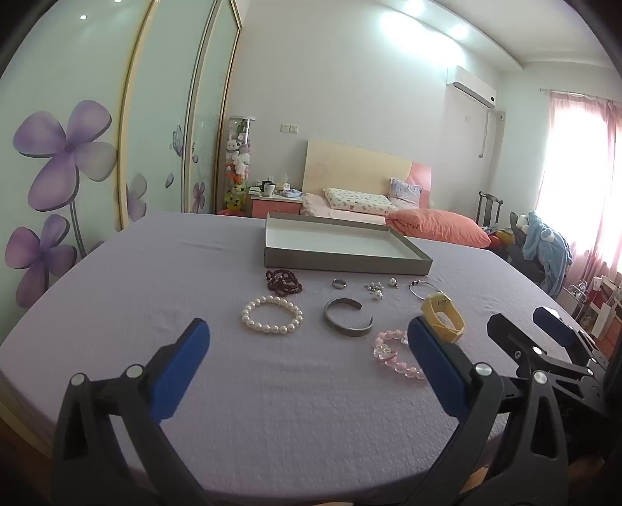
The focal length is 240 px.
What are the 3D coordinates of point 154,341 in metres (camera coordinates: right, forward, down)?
(-0.165, 0.202, 0.093)

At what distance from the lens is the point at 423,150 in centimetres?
240.0

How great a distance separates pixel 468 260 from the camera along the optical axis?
0.590 meters

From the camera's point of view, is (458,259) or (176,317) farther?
(458,259)

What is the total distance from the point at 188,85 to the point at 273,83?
112.1cm

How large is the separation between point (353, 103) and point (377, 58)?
26.38 inches

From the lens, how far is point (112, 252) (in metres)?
0.338

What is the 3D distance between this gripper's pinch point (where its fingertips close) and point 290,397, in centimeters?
10.7

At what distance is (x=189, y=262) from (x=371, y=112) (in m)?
2.511

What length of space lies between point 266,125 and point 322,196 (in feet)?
3.082

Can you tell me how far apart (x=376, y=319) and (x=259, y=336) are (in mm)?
157

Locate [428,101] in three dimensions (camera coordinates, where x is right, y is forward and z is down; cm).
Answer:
(140.1, 214.3, -180.0)

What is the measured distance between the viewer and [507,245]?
1904 mm

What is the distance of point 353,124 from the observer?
2.208 meters

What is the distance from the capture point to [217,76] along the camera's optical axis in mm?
1514

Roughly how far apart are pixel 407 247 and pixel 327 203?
5.560ft

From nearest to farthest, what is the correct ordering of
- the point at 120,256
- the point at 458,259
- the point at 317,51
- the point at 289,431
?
the point at 289,431, the point at 120,256, the point at 458,259, the point at 317,51

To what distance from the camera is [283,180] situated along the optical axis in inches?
93.05

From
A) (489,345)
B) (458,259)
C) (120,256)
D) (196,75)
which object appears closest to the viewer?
(489,345)

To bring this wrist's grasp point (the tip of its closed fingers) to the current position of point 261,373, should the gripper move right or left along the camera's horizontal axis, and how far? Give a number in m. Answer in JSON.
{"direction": "left", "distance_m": 0.046}

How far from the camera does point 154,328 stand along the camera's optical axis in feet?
0.721

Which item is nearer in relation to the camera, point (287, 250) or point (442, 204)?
point (287, 250)

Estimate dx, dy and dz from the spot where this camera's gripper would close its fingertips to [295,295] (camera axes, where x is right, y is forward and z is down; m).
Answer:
(-0.020, 0.202, 0.023)

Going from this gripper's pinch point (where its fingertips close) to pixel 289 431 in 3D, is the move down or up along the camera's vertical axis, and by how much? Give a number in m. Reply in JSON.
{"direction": "down", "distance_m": 0.107}

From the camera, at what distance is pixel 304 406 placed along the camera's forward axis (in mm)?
177

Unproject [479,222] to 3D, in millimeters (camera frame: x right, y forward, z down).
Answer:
(2141, 2440, -396)

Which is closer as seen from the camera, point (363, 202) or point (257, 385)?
point (257, 385)
